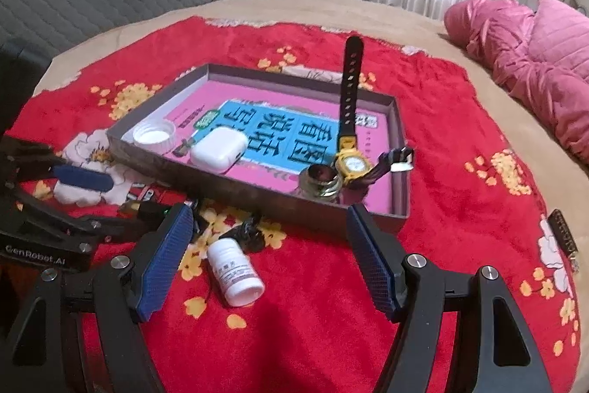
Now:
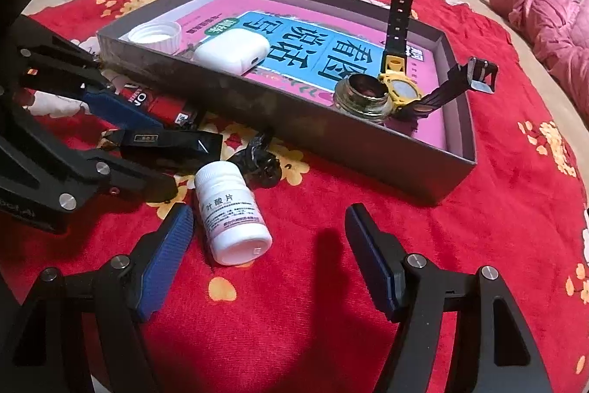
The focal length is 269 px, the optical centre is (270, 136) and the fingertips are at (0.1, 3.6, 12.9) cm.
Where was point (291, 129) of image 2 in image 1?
[272, 207]
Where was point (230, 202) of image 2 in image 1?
[234, 266]
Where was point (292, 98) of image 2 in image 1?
[267, 190]
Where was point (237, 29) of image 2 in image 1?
[220, 127]
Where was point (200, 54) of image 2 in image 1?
[194, 154]
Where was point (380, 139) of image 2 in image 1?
[333, 212]
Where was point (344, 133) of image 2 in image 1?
[309, 208]
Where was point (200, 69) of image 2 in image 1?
[196, 170]
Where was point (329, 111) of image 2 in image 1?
[295, 197]
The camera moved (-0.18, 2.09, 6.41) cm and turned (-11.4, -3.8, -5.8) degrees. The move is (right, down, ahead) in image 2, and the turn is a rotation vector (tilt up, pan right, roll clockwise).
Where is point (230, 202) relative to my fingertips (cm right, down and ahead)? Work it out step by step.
Same point in image 1: (234, 266)
Lens distortion: too large to triangulate
Depth ≈ 11.2 cm
Right of the camera = (x − centre x) × depth / focal length = (230 − 270) × 11.2 / 269 = -1.7 cm
Down from the camera = (y − centre y) × depth / focal length = (202 − 136) × 11.2 / 269 = 2.7 cm
From the fingertips = (right, down, depth) − fingertips = (-1.7, 2.7, 11.2) − (0.1, 3.6, 12.9) = (-1.8, -0.9, -1.7) cm
Between the fingers? maybe
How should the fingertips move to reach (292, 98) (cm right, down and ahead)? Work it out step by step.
Same point in image 1: (267, 190)
Lens distortion: small
Corrected for the turn = (267, 190) rotated by (11.4, 3.8, 5.8) degrees = (282, 136)
Disparity in y = 136 − 98 = 38 px
Pixels from centre = 136 − 136 = 0 px
Depth = (focal length × move down − pixels from centre × move ahead) / disparity = (269 × 2.09 − 0 × 6.41) / 38 = (562.21 − 0) / 38 = 562.21 / 38 = 14.8 cm
Right of the camera = (x − centre x) × depth / focal length = (292 − 270) × 14.8 / 269 = 1.2 cm
Down from the camera = (y − centre y) × depth / focal length = (98 − 136) × 14.8 / 269 = -2.1 cm
From the fingertips = (right, down, depth) − fingertips = (1.2, -2.1, 14.8) − (0.1, 3.6, 12.9) = (1.1, -5.7, 1.9) cm
Between the fingers? no
